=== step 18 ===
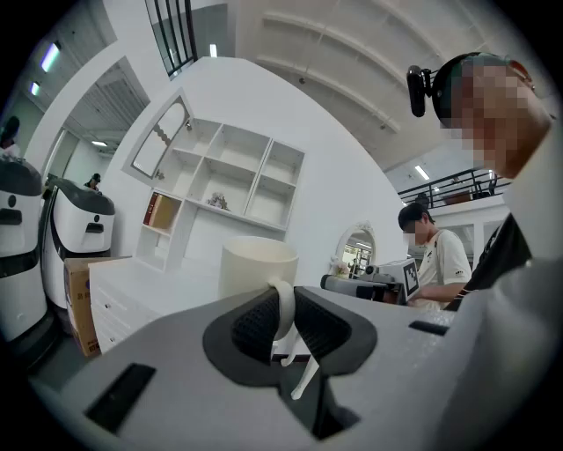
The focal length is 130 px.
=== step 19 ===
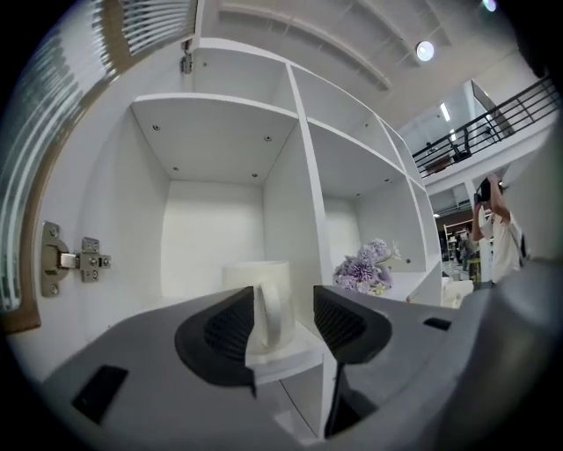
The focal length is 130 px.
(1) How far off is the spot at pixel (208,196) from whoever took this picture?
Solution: 12.9 in.
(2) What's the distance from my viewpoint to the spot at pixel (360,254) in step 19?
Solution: 10.1 in.
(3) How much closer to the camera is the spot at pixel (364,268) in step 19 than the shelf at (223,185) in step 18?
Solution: 30.3 in.
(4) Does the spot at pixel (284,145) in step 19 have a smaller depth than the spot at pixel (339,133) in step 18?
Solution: Yes.
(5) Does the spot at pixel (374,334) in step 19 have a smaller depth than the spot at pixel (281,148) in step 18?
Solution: Yes.
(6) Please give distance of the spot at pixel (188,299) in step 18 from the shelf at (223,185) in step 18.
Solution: 38.7 in.
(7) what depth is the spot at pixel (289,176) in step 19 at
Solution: 8.2 in.
